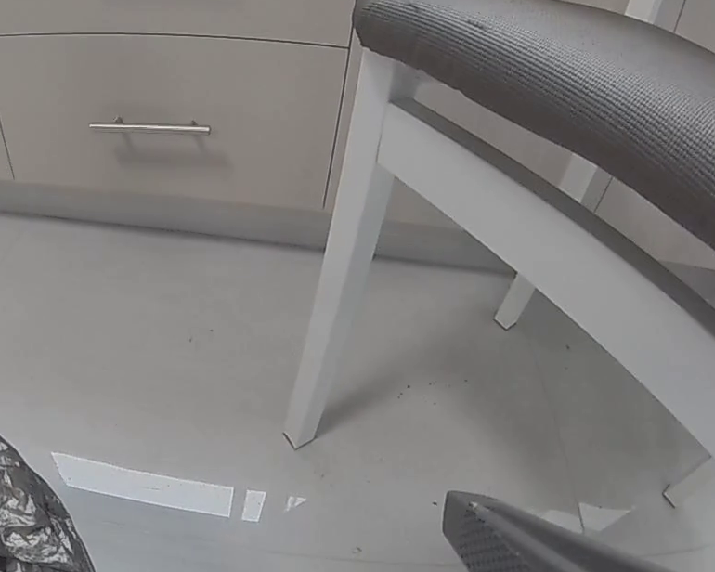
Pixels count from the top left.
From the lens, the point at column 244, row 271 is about 702 millimeters away.
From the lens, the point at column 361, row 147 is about 291 millimeters away.
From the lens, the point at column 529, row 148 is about 602 millimeters away.
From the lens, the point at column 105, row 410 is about 484 millimeters away.
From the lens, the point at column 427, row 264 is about 801 millimeters away.
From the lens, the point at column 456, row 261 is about 799 millimeters away.
